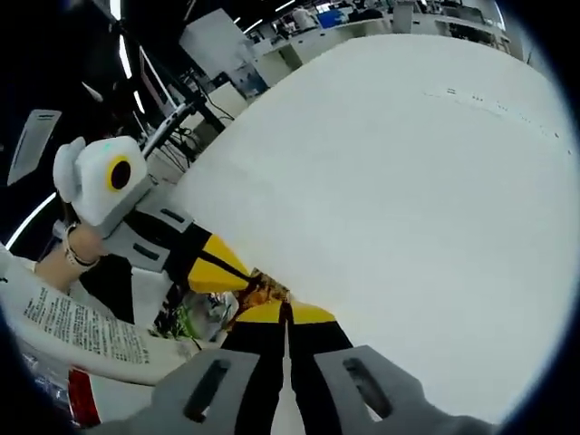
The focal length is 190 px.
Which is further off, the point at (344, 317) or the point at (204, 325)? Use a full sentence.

Out of the point at (344, 317) and the point at (204, 325), the one further from the camera is the point at (204, 325).

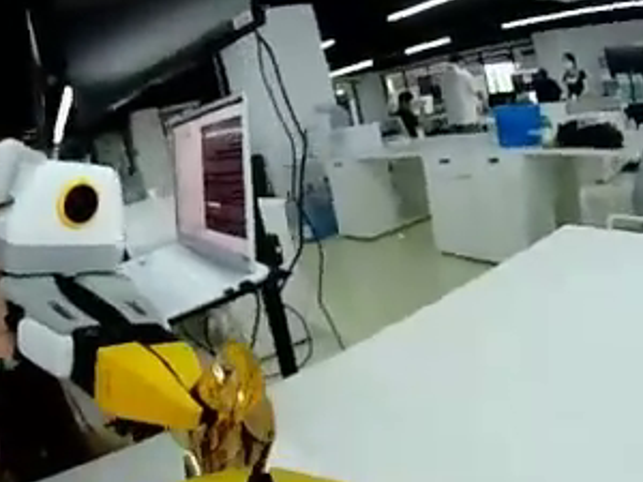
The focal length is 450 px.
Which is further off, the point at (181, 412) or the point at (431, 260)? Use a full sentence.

Out of the point at (181, 412) and the point at (431, 260), the one further from the camera is the point at (431, 260).

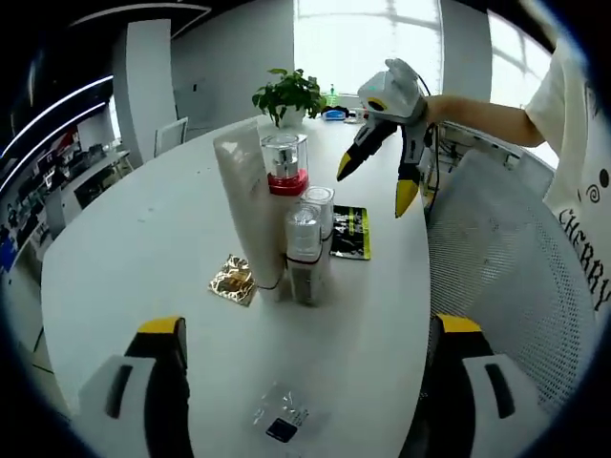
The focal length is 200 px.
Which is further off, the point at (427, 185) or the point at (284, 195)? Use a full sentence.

Out of the point at (427, 185) and the point at (284, 195), the one further from the camera is the point at (427, 185).

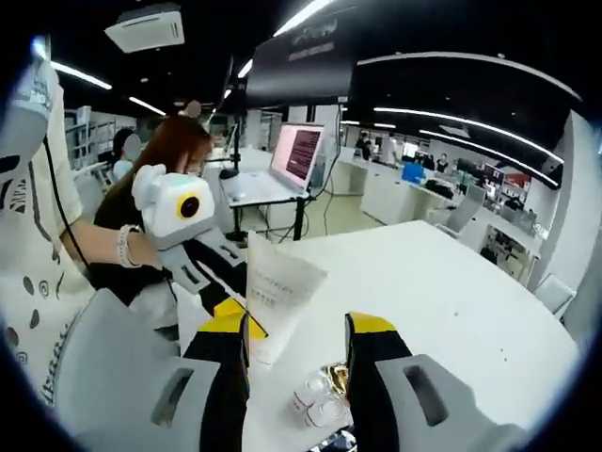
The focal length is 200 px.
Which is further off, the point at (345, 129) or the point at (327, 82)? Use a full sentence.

Out of the point at (345, 129) and the point at (327, 82), the one further from the camera is the point at (345, 129).

